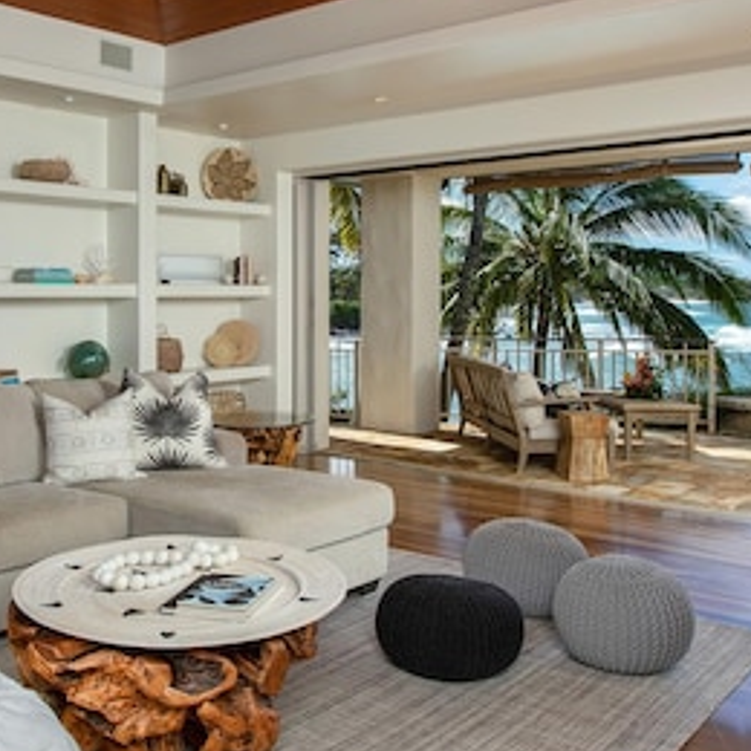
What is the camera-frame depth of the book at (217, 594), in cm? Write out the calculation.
Opposite edges: (161, 607), (273, 577)
Real size parallel to the image plane ≈ 33.8 cm
Size in the image = √((273 − 161)² + (607 − 577)²) = 116 px
Focal length ≈ 940 px
Distance = focal length × real size ÷ size in the image = 940 × 33.8 ÷ 116 = 273.9 cm
